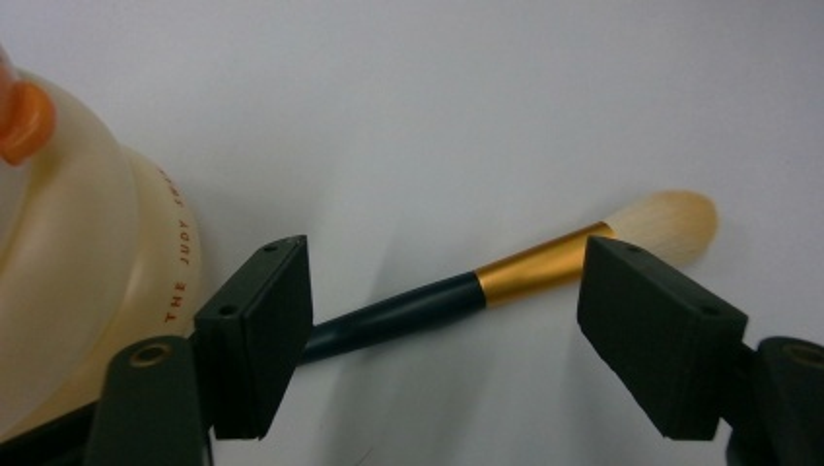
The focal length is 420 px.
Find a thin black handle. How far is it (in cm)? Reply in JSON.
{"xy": [436, 305], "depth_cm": 13.0}
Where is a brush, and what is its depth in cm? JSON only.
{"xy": [667, 224], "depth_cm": 13.1}
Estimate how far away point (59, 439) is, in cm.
5.8
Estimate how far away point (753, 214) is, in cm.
14.5
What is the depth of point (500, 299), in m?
0.13
